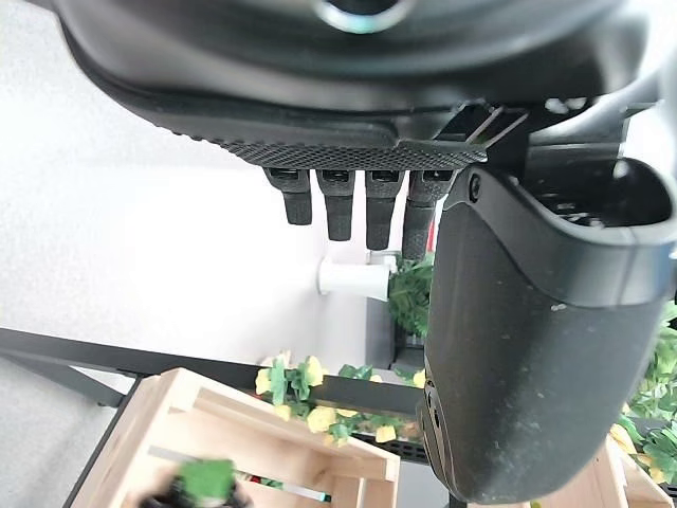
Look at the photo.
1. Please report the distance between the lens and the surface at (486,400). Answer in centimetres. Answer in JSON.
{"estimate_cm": 7.4}
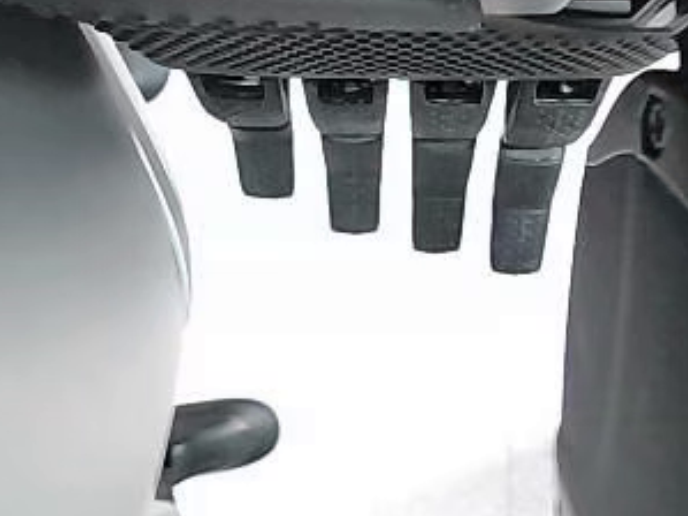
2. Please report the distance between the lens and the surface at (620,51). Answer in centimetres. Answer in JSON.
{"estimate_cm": 7.9}
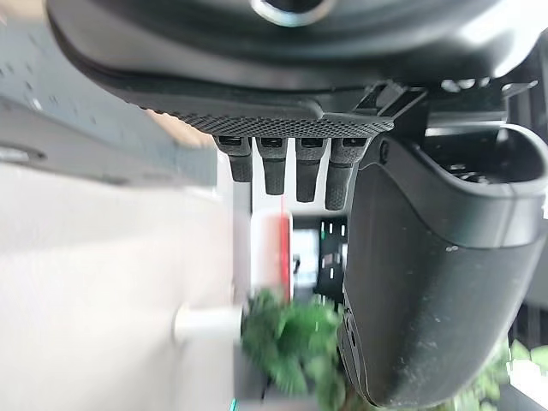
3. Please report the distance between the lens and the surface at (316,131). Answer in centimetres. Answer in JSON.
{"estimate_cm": 8.0}
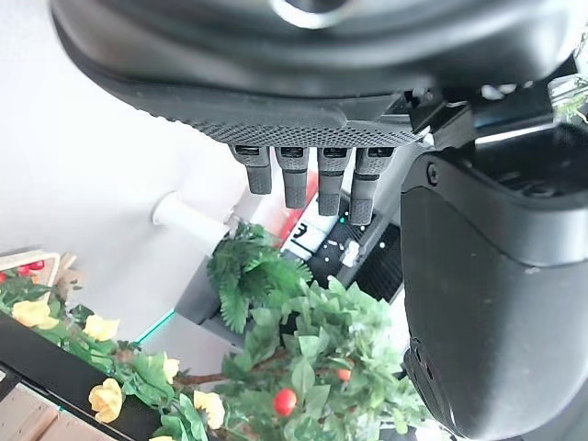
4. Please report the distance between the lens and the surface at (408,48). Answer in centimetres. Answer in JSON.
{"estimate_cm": 4.6}
